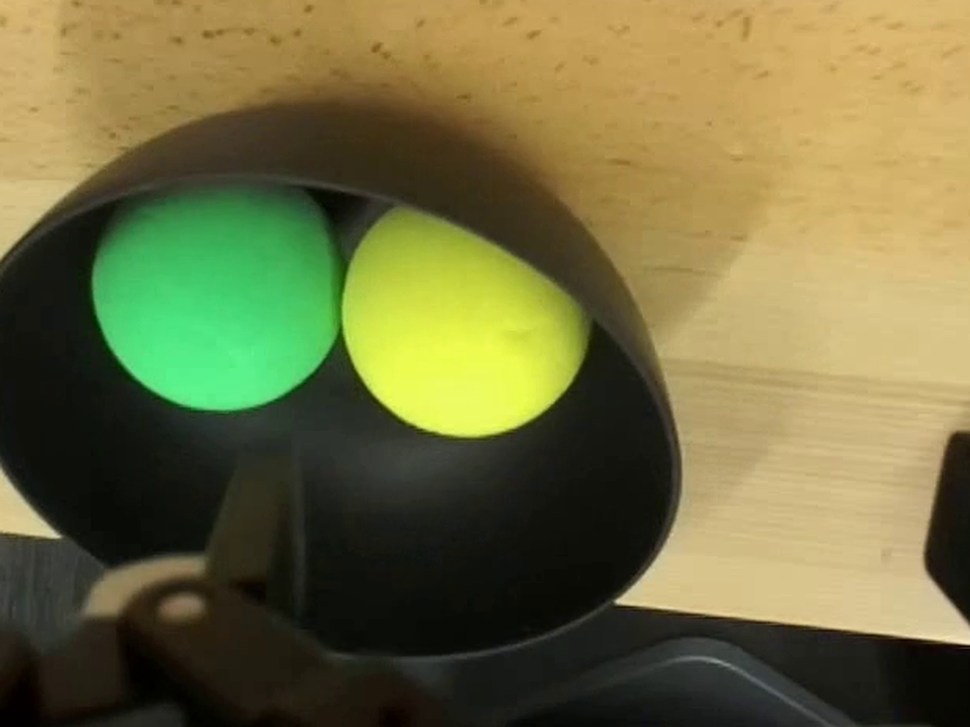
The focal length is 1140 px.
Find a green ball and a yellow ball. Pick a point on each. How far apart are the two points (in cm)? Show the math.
Green ball: pixel (215, 260), depth: about 25.0 cm
Yellow ball: pixel (466, 331), depth: about 25.3 cm
Difference across the image: about 5.7 cm
Depth difference = 25.3 - 25.0 = 0.3 cm
Distance = sqrt(difference across the image^2 + depth difference^2) = sqrt(5.7^2 + 0.3^2) = 5.7 cm
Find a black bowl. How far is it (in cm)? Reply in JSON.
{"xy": [480, 539], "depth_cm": 34.1}
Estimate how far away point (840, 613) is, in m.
0.40
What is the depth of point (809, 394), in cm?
32.1
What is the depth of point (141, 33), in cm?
26.6
